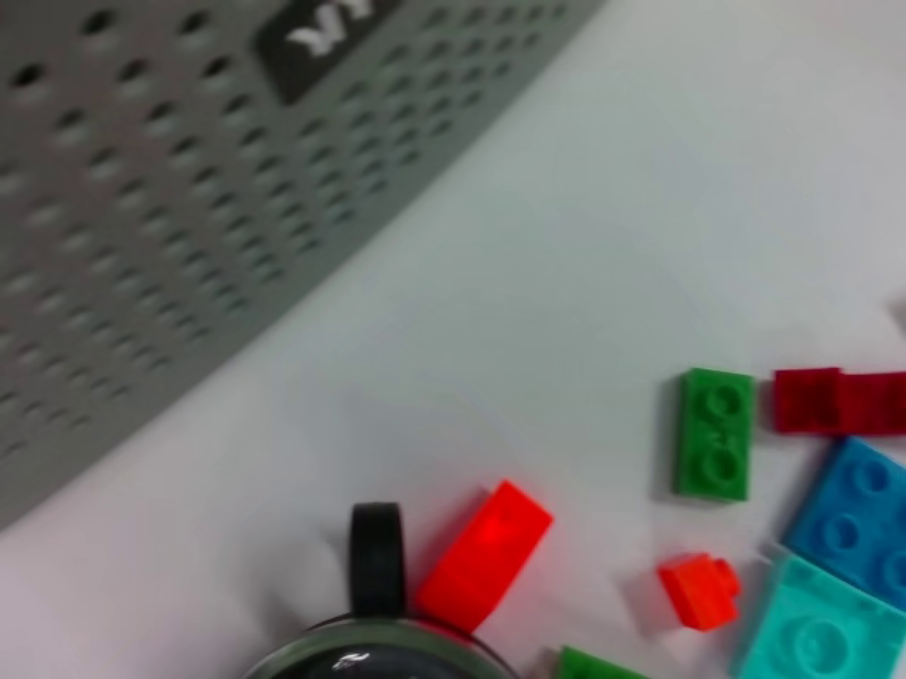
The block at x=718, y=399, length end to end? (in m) 0.031 metres
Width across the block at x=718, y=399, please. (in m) 0.016 metres
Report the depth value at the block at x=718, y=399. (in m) 0.216 metres
